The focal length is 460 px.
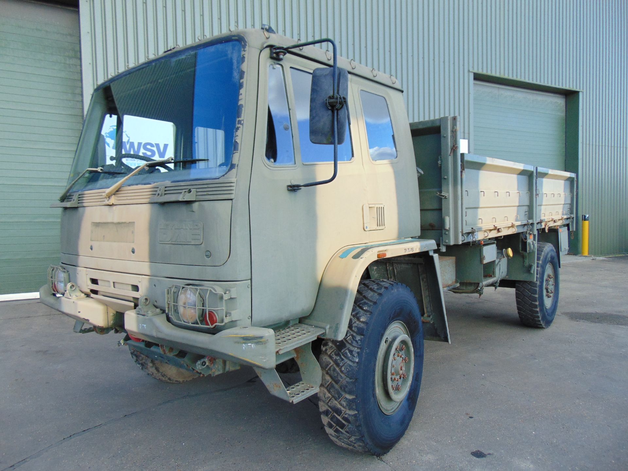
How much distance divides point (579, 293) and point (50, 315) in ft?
29.6

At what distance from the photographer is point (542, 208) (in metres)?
6.07

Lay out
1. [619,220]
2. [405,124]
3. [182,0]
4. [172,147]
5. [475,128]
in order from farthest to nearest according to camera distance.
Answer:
[619,220], [475,128], [182,0], [405,124], [172,147]

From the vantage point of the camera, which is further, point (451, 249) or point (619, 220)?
point (619, 220)

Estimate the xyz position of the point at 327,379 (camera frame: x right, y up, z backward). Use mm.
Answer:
(84, -868, -2801)

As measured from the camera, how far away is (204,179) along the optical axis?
8.16 feet

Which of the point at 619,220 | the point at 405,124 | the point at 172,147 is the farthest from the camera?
the point at 619,220

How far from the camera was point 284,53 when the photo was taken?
265cm

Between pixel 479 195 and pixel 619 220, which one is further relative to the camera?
pixel 619 220

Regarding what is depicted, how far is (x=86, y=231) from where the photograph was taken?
3.13 m

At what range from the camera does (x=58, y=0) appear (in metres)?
7.54

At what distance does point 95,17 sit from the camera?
7.25 m

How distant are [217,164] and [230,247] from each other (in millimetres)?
482

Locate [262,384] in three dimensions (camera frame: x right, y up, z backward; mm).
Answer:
(-478, -1373, -4277)

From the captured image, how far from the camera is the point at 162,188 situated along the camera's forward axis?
2.60m

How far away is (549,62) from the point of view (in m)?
13.6

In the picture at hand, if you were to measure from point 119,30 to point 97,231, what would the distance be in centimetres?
575

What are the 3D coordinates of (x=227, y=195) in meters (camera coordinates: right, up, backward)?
(-0.44, 0.20, -2.36)

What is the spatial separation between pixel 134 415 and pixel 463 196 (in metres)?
3.35

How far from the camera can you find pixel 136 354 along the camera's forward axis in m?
4.06

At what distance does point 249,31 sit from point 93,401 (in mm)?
3277

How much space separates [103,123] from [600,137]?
15.8 m

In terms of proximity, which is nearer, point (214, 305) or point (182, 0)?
point (214, 305)
